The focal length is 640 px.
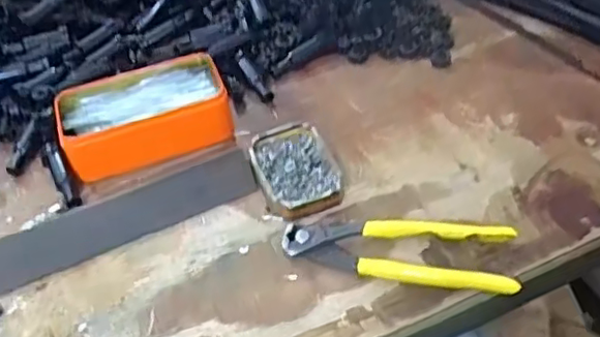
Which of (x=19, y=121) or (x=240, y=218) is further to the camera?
(x=19, y=121)

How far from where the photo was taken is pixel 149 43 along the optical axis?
0.660 meters

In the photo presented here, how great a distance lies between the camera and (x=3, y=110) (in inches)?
23.35

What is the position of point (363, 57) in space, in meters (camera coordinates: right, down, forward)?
(0.063, -0.110, 0.626)

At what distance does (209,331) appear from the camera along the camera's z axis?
0.439 meters

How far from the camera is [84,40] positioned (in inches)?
25.25

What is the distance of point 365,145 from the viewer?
547mm

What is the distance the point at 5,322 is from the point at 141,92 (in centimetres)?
21.9

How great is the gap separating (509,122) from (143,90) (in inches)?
12.62

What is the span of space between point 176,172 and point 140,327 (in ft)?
0.503

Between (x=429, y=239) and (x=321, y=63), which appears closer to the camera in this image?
(x=429, y=239)

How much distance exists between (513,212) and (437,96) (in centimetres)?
14.1

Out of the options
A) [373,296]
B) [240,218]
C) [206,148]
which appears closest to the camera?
[373,296]

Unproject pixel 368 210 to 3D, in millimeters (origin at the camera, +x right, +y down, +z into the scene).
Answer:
(54, 33, 504)

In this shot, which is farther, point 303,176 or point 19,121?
point 19,121

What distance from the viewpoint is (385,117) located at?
568mm

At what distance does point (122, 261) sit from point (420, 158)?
0.252m

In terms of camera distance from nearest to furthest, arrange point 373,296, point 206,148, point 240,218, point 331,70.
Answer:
point 373,296, point 240,218, point 206,148, point 331,70

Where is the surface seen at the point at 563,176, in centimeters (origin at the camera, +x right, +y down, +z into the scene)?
(20.6, 0.6, 49.8)

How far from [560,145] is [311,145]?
0.667 ft

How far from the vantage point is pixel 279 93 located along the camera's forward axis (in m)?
0.608

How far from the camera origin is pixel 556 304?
1.021 meters

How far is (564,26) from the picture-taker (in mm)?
610
